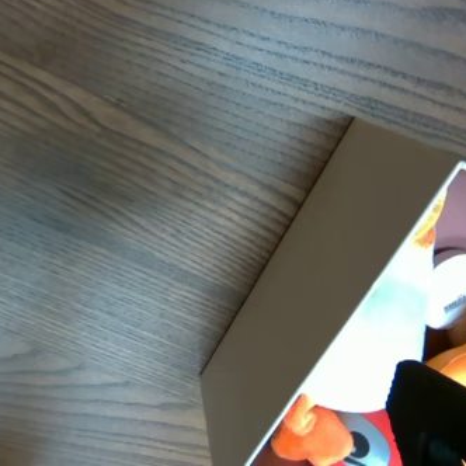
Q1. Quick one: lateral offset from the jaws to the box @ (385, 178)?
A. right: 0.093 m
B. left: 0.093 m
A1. A

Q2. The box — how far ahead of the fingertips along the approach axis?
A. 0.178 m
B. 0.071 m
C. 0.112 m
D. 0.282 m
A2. C

